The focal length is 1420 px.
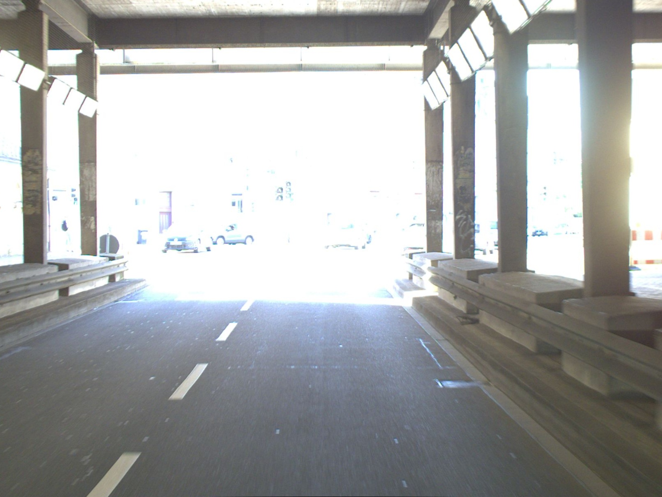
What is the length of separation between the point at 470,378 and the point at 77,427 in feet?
15.4

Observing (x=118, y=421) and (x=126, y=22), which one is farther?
(x=126, y=22)

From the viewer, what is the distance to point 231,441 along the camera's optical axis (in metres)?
10.1

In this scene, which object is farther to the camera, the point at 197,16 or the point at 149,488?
the point at 197,16

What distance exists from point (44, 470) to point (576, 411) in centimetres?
389

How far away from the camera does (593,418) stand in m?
9.94

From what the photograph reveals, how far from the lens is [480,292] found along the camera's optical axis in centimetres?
1965

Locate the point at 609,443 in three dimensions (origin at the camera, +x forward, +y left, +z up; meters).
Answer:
(8.96, -1.76, -1.22)

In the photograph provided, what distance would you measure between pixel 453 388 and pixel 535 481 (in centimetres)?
504

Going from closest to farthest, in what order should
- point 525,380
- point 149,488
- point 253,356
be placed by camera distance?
point 149,488 → point 525,380 → point 253,356

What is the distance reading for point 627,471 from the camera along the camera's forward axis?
8.14m

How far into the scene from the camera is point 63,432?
422 inches

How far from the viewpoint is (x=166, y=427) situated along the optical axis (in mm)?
10862

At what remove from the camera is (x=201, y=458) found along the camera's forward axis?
9457 mm

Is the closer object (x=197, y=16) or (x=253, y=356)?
(x=253, y=356)

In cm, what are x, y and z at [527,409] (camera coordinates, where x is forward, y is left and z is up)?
(1206, -167, -136)

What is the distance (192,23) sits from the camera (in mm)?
32887

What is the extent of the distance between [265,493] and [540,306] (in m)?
6.76

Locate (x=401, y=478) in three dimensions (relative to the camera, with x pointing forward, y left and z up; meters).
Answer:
(8.69, -0.43, -1.40)

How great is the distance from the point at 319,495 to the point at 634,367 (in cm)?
284

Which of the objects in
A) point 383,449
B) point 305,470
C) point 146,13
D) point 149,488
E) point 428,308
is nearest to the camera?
point 149,488

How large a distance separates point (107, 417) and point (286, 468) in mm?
2891

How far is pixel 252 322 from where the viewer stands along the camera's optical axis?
71.3 feet
